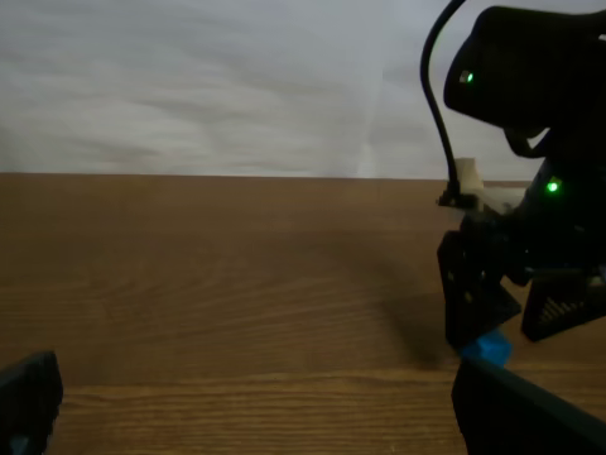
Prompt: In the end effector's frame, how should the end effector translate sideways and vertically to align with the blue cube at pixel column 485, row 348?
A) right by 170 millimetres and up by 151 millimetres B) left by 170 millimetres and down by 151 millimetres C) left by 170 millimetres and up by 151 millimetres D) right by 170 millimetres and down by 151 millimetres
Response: D) right by 170 millimetres and down by 151 millimetres

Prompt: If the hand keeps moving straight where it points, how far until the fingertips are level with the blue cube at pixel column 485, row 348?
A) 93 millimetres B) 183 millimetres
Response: B) 183 millimetres

